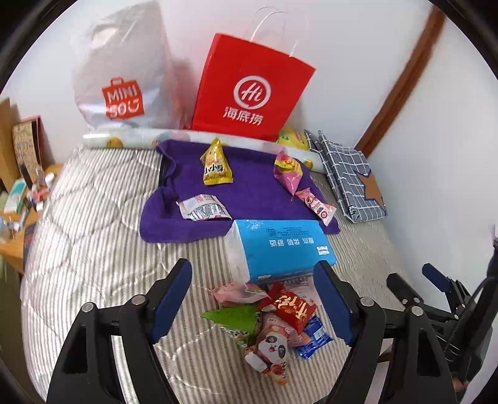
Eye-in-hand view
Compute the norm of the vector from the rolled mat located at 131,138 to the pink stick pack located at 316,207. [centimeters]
40.9 cm
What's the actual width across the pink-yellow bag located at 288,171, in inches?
2.8 in
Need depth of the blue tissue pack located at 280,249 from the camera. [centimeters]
25.1 cm
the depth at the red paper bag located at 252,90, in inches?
14.5 in
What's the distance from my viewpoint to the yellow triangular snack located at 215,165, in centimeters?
34.3 cm
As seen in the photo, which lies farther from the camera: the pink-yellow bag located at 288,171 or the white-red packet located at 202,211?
The pink-yellow bag
